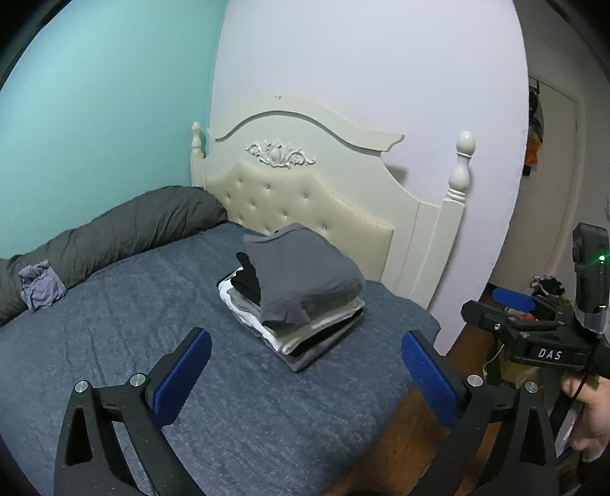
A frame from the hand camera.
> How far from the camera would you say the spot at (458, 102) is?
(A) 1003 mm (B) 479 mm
B
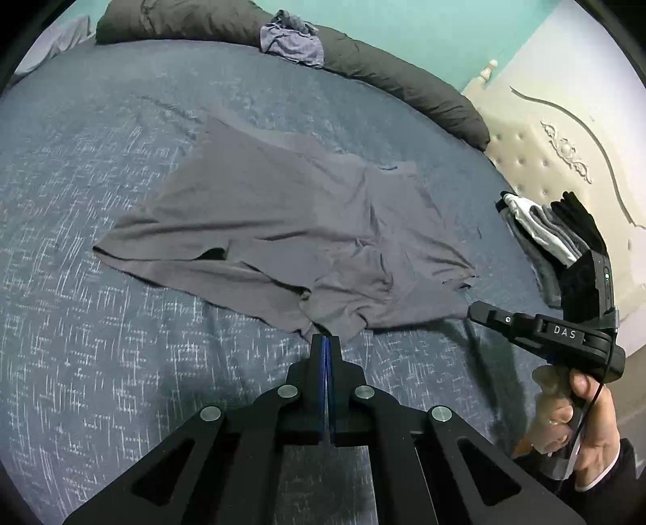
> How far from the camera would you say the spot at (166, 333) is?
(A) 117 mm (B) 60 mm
A
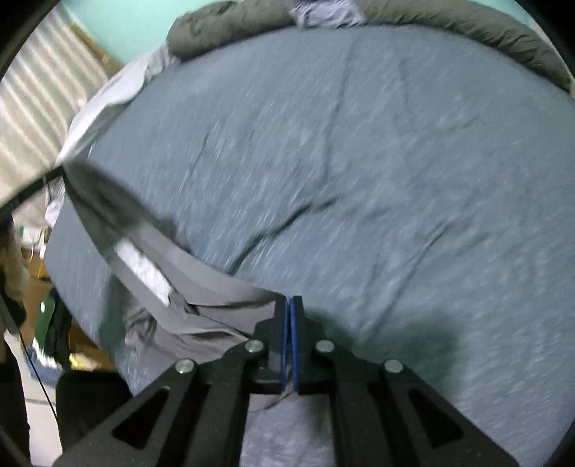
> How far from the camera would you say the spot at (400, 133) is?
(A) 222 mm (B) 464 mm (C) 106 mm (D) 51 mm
A
